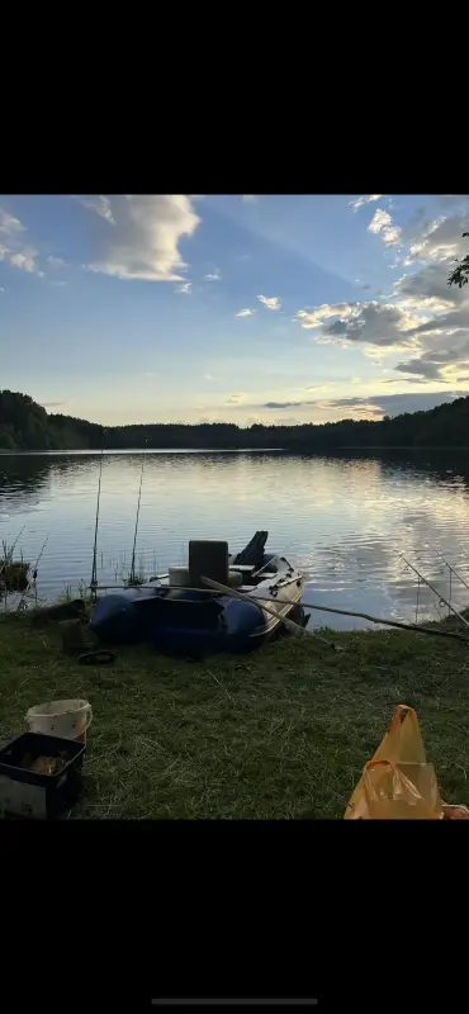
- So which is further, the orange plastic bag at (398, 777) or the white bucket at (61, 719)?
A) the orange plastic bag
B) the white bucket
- B)
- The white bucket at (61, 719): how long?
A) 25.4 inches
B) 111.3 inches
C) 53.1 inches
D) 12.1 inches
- D)
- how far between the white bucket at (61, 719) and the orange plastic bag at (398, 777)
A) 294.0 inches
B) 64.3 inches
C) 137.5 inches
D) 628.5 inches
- B)
